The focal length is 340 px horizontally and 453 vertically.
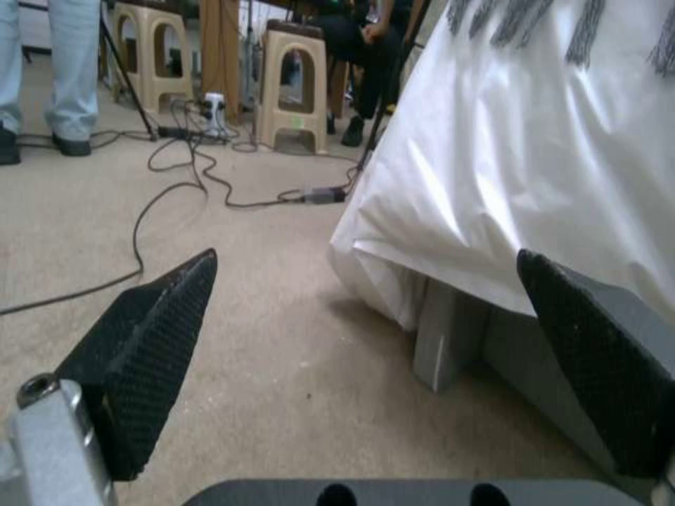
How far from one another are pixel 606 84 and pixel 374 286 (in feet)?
1.139

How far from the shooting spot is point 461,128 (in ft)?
1.313

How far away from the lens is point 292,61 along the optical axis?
5.987 ft

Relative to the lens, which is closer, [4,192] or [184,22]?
[4,192]

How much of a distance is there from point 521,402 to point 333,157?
1430mm

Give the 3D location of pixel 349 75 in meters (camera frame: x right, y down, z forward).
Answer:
(0.065, -0.872, 2.240)

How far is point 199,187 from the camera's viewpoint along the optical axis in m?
1.179

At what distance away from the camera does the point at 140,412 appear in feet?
0.257

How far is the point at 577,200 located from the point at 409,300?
305 mm

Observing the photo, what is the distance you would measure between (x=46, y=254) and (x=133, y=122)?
46.66 inches

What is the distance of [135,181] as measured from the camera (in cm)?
113.9

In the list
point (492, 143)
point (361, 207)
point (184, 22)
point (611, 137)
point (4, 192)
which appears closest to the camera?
point (611, 137)

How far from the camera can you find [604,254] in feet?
1.007

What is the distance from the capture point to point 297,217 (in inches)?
44.13

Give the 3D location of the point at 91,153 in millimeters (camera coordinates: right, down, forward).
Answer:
(-933, -279, 1273)

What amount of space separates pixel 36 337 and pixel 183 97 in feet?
6.232

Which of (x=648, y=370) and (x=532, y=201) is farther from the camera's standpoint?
(x=532, y=201)

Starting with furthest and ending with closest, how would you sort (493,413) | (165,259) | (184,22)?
(184,22), (165,259), (493,413)

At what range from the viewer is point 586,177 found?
1.037 ft

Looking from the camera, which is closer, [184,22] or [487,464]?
[487,464]

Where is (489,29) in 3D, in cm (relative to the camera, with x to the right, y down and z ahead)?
(17.1, -19.2, 38.8)

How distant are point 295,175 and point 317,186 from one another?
0.449ft

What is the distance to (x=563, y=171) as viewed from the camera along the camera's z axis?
0.329 m
